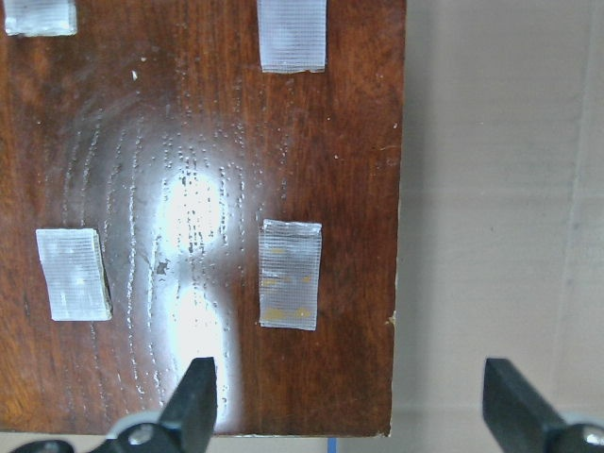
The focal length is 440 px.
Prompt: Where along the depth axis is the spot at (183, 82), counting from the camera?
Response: 216 millimetres

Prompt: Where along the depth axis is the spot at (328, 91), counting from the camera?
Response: 215 millimetres

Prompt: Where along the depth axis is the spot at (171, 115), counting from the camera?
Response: 220 millimetres

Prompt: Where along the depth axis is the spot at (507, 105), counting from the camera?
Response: 414 millimetres

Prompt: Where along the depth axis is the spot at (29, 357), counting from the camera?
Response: 248 millimetres

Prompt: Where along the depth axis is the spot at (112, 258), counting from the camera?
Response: 235 millimetres

